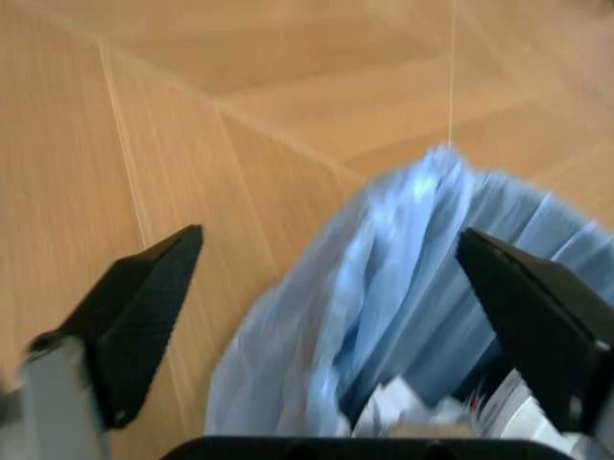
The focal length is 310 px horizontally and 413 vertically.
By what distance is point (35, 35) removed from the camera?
0.525m

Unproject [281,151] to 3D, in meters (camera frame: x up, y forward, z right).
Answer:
(0.100, 0.520, -0.039)

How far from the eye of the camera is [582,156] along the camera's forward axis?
711mm

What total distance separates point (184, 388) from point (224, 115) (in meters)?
0.336

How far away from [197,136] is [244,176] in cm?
9.6

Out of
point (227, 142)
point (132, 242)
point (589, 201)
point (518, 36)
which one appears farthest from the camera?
point (518, 36)

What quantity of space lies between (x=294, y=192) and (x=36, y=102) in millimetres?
405

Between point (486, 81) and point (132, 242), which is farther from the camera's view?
point (486, 81)

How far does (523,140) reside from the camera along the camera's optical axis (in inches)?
27.02

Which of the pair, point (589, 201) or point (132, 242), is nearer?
point (132, 242)

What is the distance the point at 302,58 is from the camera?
0.643 meters

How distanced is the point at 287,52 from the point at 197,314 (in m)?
0.451

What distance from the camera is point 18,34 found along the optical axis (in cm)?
52.0

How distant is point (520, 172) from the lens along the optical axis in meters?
0.632

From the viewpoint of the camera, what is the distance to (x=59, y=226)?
396mm

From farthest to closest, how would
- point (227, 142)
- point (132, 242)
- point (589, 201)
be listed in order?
1. point (589, 201)
2. point (227, 142)
3. point (132, 242)

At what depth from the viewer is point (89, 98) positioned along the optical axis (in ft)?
1.617

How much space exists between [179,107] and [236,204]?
177mm

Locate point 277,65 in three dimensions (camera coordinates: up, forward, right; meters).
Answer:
(0.248, 0.617, -0.054)

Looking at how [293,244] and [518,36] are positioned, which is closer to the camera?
[293,244]

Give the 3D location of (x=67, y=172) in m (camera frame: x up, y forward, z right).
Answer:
(0.063, 0.431, -0.331)

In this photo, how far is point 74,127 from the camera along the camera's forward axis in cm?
46.4

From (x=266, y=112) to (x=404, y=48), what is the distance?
0.403 m
